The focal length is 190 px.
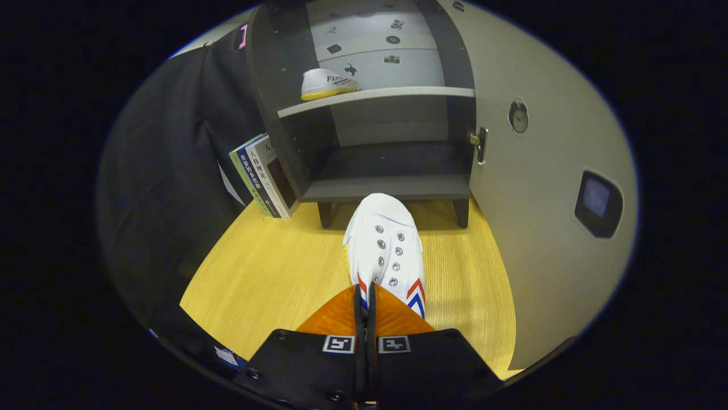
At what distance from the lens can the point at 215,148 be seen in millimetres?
623

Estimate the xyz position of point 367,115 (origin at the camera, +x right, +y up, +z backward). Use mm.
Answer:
(-4, 336, -497)

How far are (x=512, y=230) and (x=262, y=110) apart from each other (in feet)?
1.385

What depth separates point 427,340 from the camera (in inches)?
2.40

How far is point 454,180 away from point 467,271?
0.670 feet

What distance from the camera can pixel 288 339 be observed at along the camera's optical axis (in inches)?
2.37

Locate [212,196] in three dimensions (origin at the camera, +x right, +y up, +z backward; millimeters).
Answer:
(-773, 90, -686)

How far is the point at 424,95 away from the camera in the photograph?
16.42 inches

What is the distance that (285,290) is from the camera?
0.334 meters

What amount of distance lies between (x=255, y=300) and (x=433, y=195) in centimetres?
45.4

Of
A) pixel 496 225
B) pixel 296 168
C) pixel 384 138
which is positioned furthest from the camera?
pixel 384 138

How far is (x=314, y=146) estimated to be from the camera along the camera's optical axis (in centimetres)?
41.8

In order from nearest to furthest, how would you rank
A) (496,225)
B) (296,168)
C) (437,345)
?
(437,345), (496,225), (296,168)

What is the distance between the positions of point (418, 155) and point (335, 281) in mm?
392

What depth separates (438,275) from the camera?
310 millimetres

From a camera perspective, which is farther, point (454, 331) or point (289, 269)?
point (289, 269)

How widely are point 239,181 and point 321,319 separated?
99.4 centimetres

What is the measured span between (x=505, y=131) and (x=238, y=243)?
68.2 centimetres

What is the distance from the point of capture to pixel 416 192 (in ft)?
1.095

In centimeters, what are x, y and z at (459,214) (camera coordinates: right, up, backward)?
(20.0, -0.5, -37.4)

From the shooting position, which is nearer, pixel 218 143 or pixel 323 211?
pixel 323 211

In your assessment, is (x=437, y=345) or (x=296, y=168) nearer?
(x=437, y=345)

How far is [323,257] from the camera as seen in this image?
38.8 centimetres
